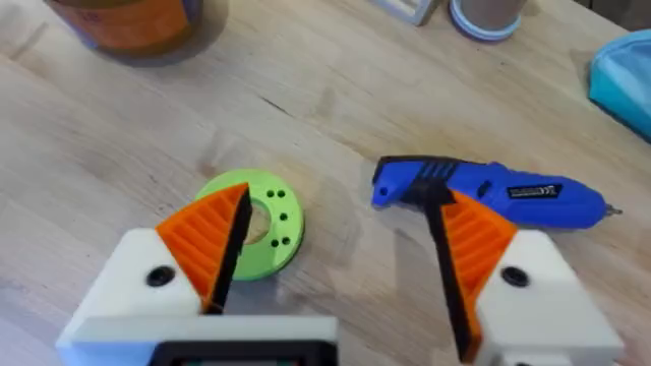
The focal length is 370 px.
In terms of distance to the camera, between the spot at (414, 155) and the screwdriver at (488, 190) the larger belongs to the spot at (414, 155).
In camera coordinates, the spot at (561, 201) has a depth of 29.8 cm.
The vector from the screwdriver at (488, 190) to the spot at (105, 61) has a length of 35.3 cm.
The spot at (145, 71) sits 33.8 cm from the camera.
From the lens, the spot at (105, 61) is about 33.6 cm away.
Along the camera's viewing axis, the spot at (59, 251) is 28.3 cm out.
